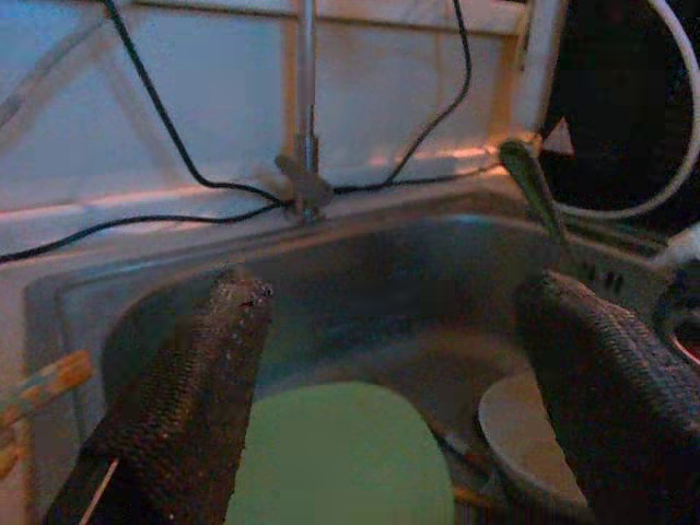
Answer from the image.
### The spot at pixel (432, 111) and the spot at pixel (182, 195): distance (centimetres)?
The distance is about 35.2cm.

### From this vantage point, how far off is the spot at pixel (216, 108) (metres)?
0.427m or so.

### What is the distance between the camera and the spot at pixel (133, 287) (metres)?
Close to 0.348m.

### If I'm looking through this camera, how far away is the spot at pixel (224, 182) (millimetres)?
Roughly 469mm.

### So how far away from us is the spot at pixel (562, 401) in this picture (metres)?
Roughly 0.081m.

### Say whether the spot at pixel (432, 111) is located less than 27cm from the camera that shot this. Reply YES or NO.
NO

